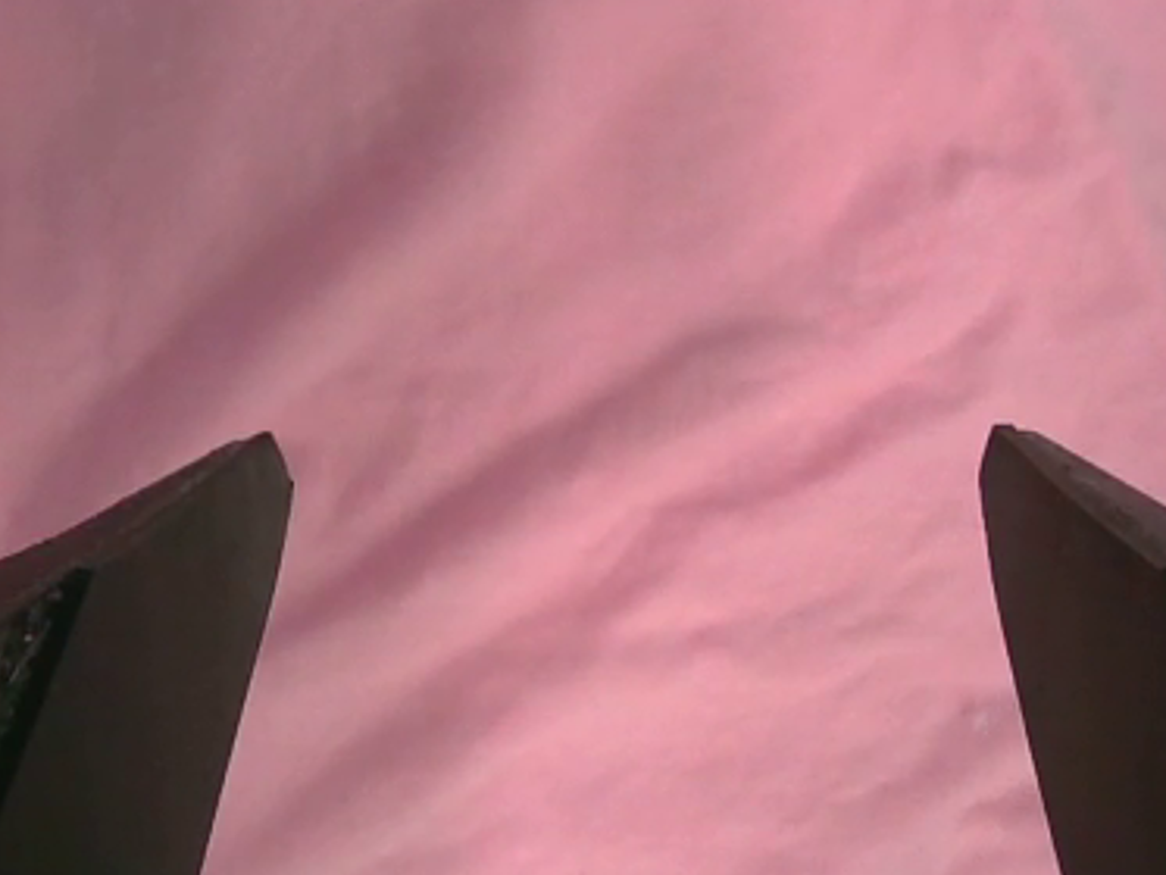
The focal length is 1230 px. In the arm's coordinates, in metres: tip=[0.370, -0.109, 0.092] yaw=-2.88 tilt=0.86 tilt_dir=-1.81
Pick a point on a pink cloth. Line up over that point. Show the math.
Pink cloth: pixel (614, 48)
Spot straight below the gripper: (420, 358)
Gap right in the image ≈ 0.039 m
Gap up in the image ≈ 0.055 m
Image right, in the arm's axes = (cos(yaw), sin(yaw)) = (cos(-2.88), sin(-2.88)) = (-0.966, -0.259)
Image up, in the arm's axes = (-sin(yaw), cos(yaw)) = (0.259, -0.966)
Move = gap right × image right + gap up × image up = 0.039 × (-0.966, -0.259) + 0.055 × (0.259, -0.966) = (-0.023, -0.063) m
Target = tip + move = (0.370, -0.109) + (-0.023, -0.063) = (0.347, -0.172) m
Distance to move = √((-0.023)² + (-0.063)²) = 0.067 m
Lined up already (within 0.02 m)? 0.067 ≥ 0.02, so no
